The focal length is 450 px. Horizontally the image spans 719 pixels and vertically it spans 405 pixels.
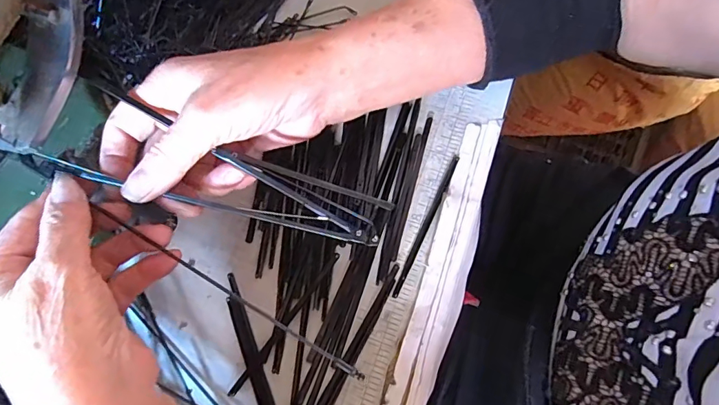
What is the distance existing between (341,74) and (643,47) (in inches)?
7.68

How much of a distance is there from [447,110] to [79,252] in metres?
0.230

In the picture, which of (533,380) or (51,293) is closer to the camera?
(51,293)

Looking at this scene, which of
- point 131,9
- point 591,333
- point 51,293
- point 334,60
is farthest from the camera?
point 131,9

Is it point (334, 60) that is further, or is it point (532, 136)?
point (532, 136)

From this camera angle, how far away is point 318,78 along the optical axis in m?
0.227

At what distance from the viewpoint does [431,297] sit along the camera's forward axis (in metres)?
0.271

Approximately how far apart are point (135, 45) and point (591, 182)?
16.44 inches

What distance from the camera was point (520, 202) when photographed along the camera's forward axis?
1.468 ft

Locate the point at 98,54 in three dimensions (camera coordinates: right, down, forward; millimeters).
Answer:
(-182, -104, 317)

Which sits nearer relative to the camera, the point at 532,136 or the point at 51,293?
the point at 51,293

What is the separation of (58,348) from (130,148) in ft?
0.364

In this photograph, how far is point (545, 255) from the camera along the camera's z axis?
425 mm

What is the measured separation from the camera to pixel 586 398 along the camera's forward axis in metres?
0.244

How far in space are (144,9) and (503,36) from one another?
24.5 cm

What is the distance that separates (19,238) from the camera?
0.210 meters

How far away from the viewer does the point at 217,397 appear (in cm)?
26.1

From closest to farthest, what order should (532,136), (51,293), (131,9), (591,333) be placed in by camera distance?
(51,293), (591,333), (131,9), (532,136)

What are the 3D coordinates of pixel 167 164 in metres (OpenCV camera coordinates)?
(-0.095, -0.019, 0.224)

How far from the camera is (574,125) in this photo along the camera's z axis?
0.708 metres

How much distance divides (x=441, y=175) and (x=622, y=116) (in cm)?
49.7

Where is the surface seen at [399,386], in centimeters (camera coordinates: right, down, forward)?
(2.2, 10.2, 25.3)

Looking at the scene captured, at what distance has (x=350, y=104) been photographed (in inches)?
9.99
